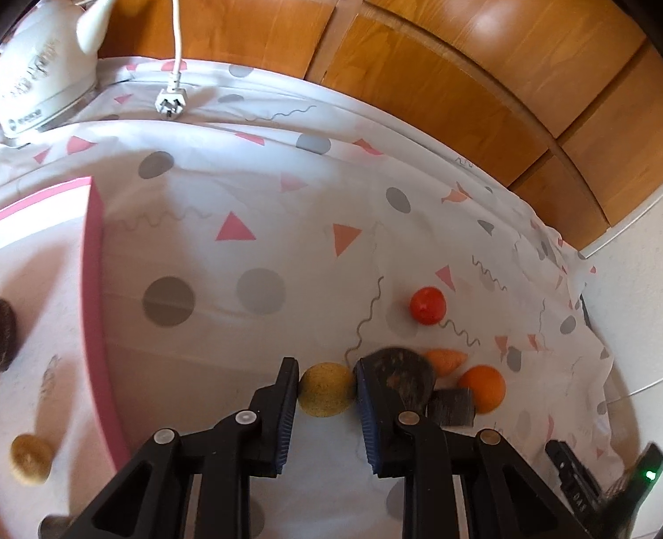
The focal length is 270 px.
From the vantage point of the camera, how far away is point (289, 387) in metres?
0.088

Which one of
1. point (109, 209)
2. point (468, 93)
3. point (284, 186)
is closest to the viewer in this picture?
point (109, 209)

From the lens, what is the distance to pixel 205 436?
6.2 centimetres

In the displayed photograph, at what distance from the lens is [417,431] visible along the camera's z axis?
2.50 inches

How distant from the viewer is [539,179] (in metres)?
0.376

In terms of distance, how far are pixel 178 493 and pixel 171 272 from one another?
12.3 centimetres

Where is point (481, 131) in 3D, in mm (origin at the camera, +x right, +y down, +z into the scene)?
(226, -215, 329)

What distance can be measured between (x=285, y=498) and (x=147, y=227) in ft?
0.586

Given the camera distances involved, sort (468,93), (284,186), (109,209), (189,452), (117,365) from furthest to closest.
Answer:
(468,93), (284,186), (109,209), (117,365), (189,452)

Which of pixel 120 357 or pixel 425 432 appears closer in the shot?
pixel 425 432

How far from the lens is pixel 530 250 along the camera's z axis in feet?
1.048

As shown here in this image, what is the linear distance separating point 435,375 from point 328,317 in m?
0.075

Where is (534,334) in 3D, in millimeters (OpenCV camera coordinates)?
(257, 75, 266)

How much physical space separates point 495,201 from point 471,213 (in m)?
0.130

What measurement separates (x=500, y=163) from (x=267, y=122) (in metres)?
0.369

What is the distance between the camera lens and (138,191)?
0.503 feet

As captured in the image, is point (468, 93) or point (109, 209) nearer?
point (109, 209)

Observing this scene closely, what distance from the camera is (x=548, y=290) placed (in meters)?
0.277

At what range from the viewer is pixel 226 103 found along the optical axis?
24.5 centimetres

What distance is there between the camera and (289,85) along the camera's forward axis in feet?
0.905

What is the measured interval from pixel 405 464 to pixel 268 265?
0.137 m

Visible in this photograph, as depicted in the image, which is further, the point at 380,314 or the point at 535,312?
the point at 535,312

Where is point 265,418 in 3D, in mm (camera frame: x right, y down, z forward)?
(-20, 44, 70)
